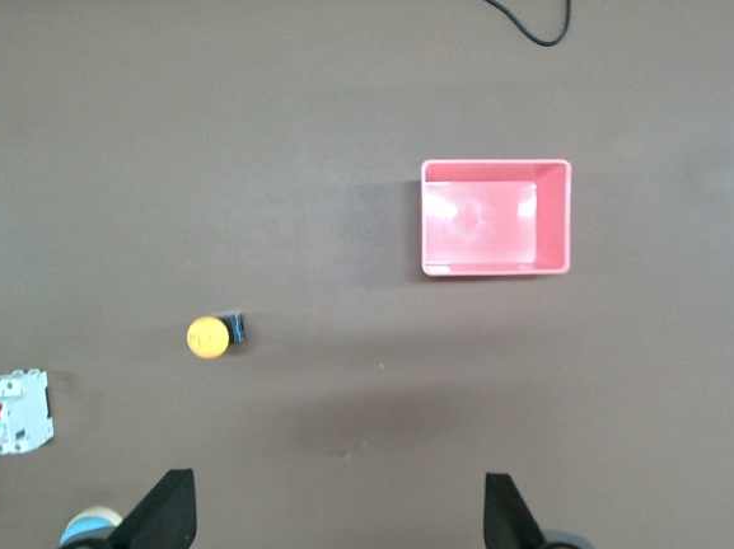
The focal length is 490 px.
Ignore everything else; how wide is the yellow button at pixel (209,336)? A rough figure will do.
0.04 metres
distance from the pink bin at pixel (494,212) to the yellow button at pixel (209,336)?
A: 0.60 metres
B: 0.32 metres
B
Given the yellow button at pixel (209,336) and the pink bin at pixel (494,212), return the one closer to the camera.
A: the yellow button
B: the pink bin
A
